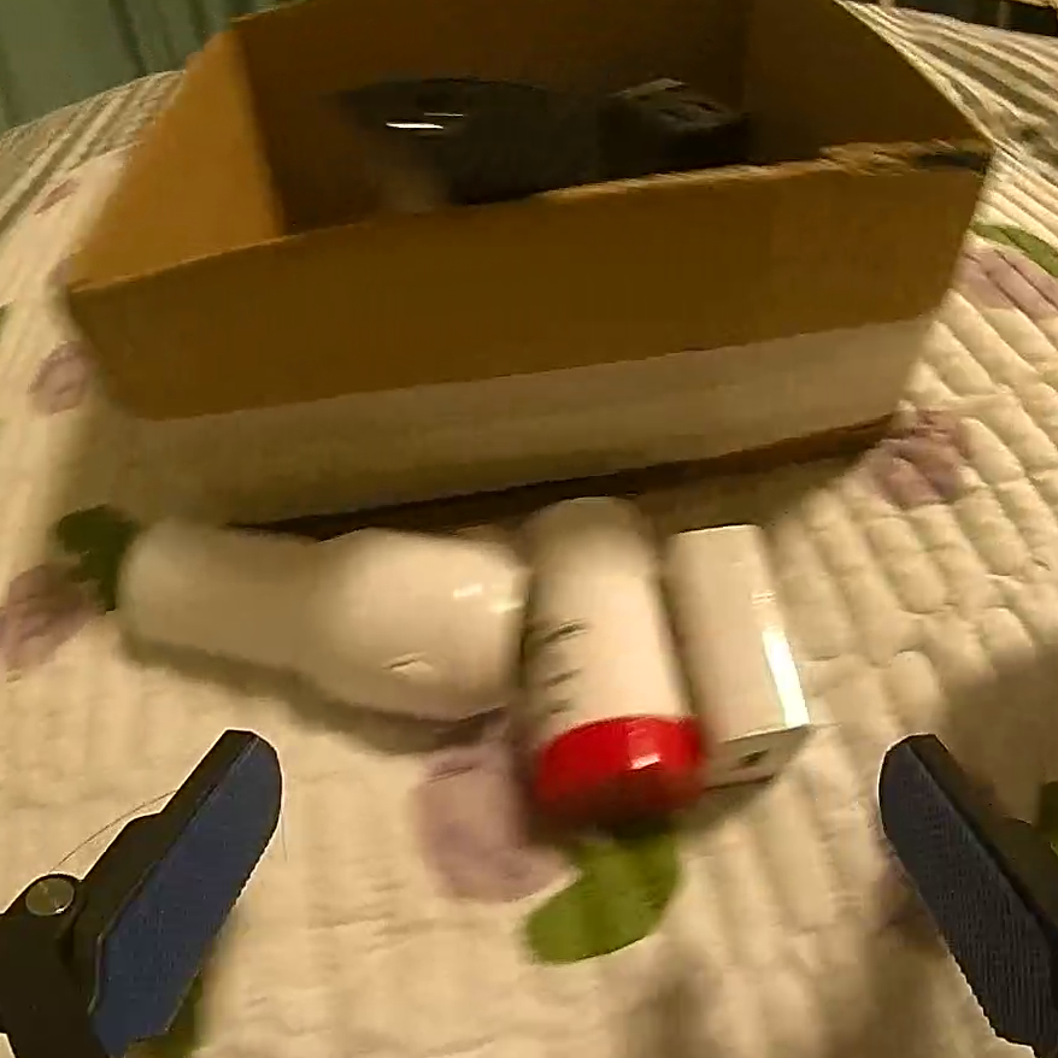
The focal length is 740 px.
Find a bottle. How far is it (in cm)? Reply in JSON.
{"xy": [610, 729], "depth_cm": 15.3}
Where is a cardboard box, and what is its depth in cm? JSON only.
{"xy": [309, 348], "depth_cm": 14.9}
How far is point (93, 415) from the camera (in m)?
0.231
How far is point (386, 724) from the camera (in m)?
0.170
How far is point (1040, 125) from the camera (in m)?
0.314
